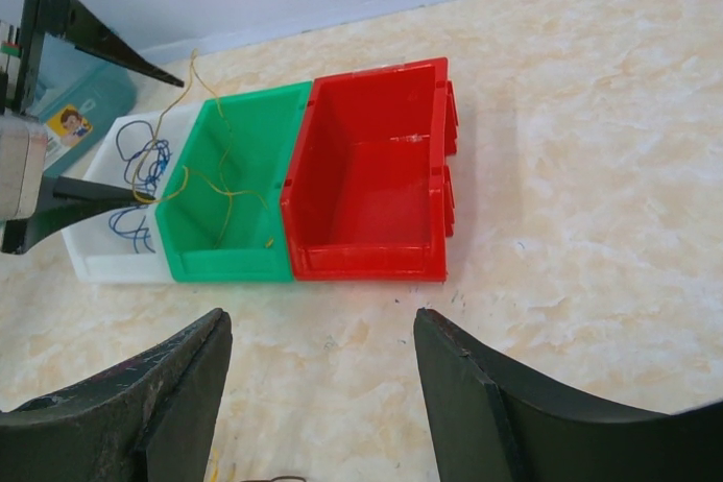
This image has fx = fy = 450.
Does hugging the right side of the frame give less or more clearance from the green plastic bin at pixel (242, 256) than hugging the left side?
=> more
Which way, right or left, should the green plastic bin at pixel (242, 256) be pushed, as seen from the camera, to bring it to the middle of the picture?
=> right
